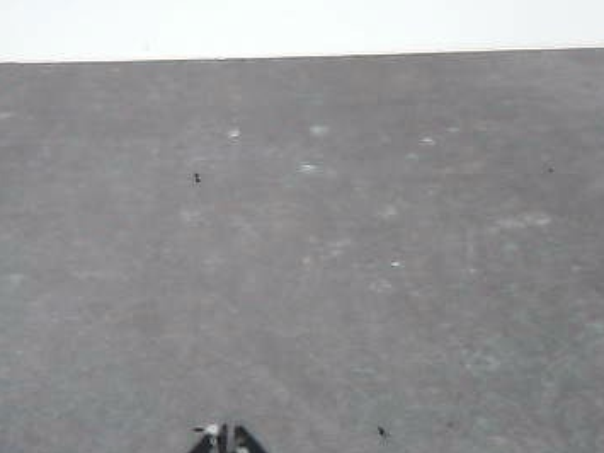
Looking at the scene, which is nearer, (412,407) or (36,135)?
(412,407)

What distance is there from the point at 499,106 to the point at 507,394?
37.4cm

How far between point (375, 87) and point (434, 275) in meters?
0.31

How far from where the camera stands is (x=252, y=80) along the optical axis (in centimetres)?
71.0

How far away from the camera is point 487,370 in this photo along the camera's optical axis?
346 mm

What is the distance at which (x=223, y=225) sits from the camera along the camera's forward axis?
46.2 centimetres

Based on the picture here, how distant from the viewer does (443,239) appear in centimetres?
45.5

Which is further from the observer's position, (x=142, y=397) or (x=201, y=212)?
(x=201, y=212)

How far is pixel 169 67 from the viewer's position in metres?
0.74

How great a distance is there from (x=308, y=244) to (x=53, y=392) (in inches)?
6.96

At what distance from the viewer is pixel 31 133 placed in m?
0.59

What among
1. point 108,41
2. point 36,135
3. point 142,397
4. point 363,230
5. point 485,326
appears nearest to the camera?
point 142,397

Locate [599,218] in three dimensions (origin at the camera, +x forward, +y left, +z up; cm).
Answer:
(48.3, -17.6, 0.3)

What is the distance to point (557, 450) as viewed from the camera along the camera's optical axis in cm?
30.2

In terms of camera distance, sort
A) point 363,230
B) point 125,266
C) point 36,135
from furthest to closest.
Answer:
point 36,135 > point 363,230 > point 125,266

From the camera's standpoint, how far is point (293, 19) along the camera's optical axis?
30.21 inches

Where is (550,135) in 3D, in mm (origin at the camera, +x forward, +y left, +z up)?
(603, -182, 66)

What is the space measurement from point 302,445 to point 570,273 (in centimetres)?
19.8

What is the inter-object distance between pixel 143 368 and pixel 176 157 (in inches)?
9.57

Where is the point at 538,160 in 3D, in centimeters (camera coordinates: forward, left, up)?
(55.9, -16.2, 4.4)

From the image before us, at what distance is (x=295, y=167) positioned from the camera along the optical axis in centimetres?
54.0

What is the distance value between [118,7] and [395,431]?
560 millimetres

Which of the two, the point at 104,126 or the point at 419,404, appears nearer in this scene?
the point at 419,404
